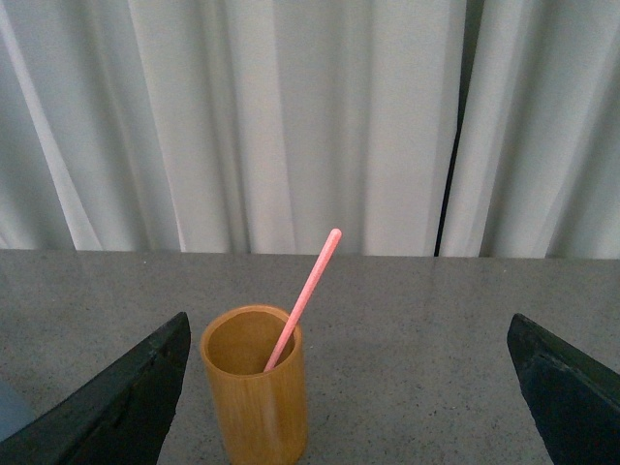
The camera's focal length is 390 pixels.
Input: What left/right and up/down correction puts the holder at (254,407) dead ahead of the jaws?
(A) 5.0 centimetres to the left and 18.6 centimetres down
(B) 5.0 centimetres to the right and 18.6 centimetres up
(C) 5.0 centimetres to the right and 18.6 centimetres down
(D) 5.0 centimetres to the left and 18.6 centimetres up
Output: A
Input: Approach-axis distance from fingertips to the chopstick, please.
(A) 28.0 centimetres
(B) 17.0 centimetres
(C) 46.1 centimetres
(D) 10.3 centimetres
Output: B
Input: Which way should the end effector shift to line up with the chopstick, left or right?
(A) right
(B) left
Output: B
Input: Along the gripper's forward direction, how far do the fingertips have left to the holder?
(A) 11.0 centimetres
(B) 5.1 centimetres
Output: A
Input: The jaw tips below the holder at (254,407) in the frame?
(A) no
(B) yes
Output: A
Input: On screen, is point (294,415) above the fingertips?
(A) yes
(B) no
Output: B
